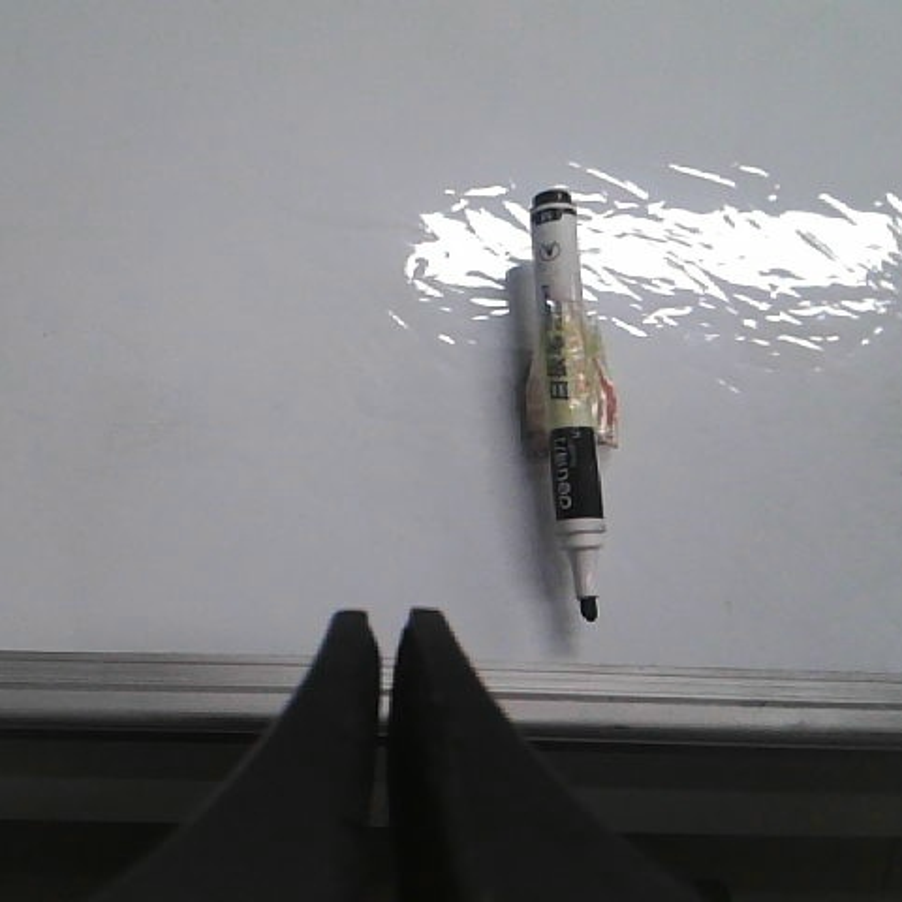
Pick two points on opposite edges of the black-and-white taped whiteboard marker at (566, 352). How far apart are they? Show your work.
Real size ≈ 13.8 cm
Edge pixels: (553, 188), (588, 619)
Size in the image = √((588 - 553)² + (619 - 188)²) = 432 px
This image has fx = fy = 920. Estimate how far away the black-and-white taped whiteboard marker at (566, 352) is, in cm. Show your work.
Distance = focal length · real size / size in the image = 920 · 13.8 / 432 = 29.4 cm
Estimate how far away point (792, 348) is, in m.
0.324
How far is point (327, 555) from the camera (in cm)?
28.8
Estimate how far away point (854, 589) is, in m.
0.304
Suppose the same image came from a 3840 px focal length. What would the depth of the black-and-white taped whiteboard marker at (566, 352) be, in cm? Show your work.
Distance = focal length · real size / size in the image = 3840 · 13.8 / 432 = 122.7 cm
